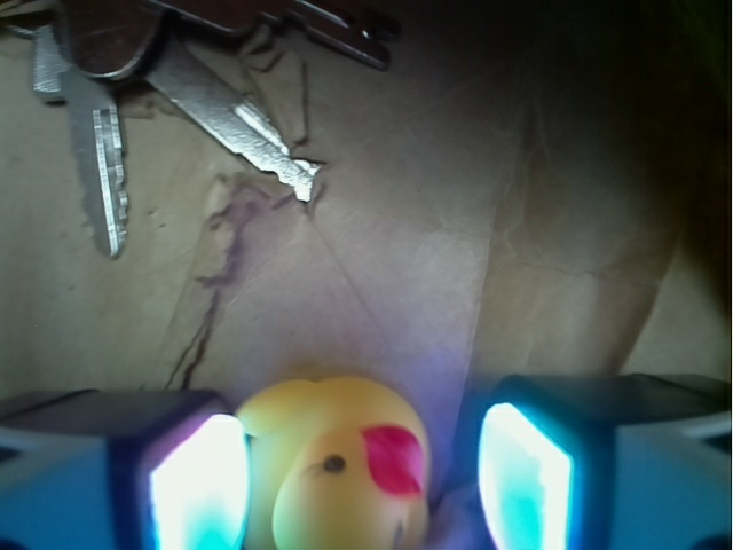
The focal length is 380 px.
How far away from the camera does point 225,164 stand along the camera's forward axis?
7.8cm

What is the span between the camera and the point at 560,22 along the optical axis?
3.11 inches

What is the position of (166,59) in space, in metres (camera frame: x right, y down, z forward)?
(-0.036, -0.043, 0.071)

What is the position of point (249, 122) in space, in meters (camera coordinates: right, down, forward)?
(-0.020, -0.031, 0.074)

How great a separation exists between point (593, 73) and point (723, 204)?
4.5 centimetres

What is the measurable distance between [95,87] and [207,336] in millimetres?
55

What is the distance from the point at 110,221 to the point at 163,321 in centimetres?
2.3

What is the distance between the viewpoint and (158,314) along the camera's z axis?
0.074 meters

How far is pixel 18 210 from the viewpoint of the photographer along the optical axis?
0.234ft

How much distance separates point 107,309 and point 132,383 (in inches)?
0.62

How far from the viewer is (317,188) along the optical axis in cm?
7.7

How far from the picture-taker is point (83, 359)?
72 millimetres

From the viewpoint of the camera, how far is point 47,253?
0.235ft

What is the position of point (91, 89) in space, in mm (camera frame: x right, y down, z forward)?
(-52, -38, 71)

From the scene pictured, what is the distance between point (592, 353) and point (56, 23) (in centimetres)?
13.4

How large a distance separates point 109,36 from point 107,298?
0.169 feet

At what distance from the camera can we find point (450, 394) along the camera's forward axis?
7.9cm

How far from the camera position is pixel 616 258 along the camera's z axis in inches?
3.22
